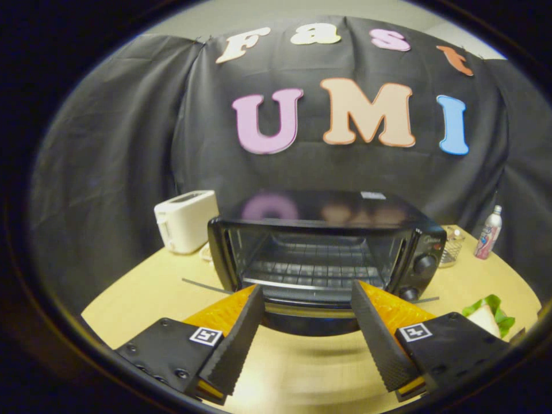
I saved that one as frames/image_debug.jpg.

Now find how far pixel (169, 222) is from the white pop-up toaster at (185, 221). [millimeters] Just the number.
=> 51
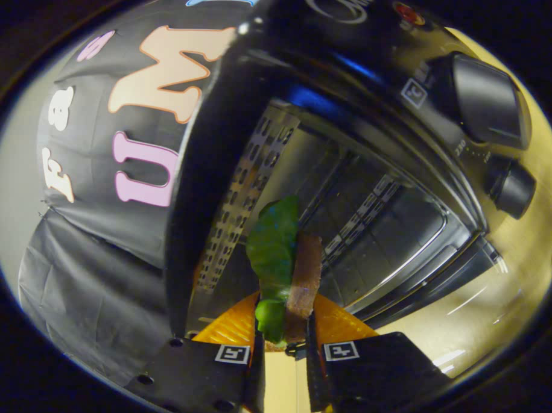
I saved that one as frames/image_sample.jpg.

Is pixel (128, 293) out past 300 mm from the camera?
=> yes
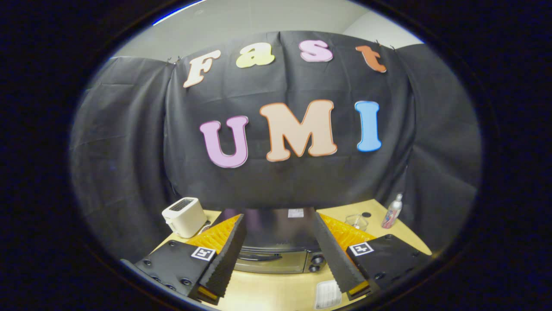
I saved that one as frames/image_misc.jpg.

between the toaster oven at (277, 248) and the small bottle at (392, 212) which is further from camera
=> small bottle
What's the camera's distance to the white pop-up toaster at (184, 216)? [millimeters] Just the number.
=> 483
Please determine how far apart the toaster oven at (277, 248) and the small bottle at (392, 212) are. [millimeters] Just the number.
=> 506
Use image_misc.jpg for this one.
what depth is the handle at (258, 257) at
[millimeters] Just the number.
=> 244
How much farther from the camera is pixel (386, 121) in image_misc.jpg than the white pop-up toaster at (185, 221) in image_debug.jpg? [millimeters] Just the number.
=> 120
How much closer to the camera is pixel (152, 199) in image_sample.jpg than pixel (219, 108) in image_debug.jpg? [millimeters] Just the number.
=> 106
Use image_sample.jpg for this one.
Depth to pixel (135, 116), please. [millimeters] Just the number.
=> 417
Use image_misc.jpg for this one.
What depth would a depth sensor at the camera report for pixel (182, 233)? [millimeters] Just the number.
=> 445
